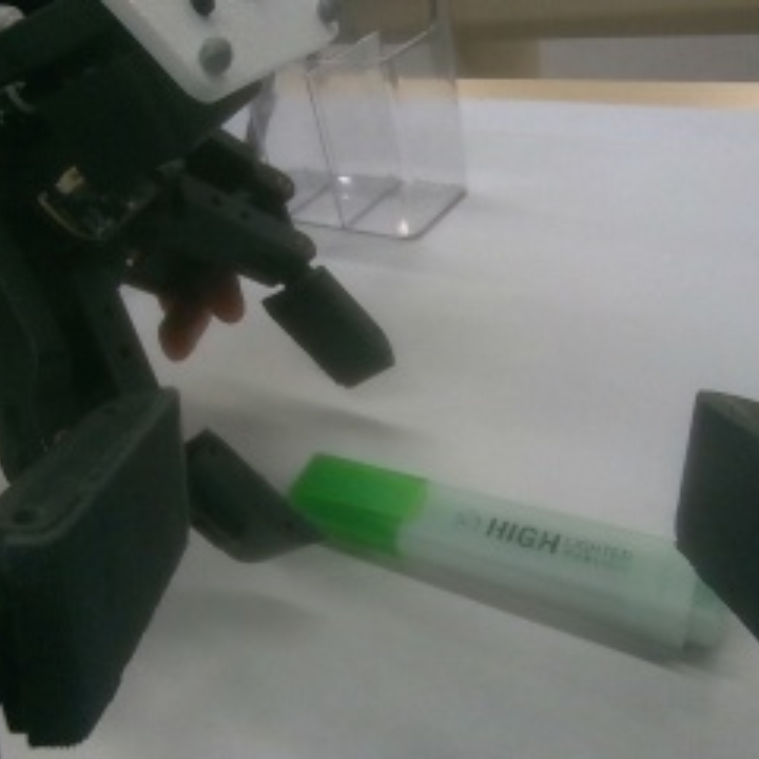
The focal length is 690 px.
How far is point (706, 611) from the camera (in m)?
0.16
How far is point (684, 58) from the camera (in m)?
1.53
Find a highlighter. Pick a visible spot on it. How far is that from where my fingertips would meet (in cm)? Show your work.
Where the fingertips would meet: pixel (422, 432), depth ≈ 11.2 cm
Highlighter: pixel (605, 573), depth ≈ 16.8 cm
Forward = object depth − fingertip depth = 16.8 − 11.2 = 5.6 cm
Right of the fingertips ≈ 5.0 cm
Down from the fingertips ≈ 3.9 cm
Distance = √(forward² + right² + down²) = √(5.6² + 5.0² + 3.9²) = 8.5 cm
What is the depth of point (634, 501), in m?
0.20
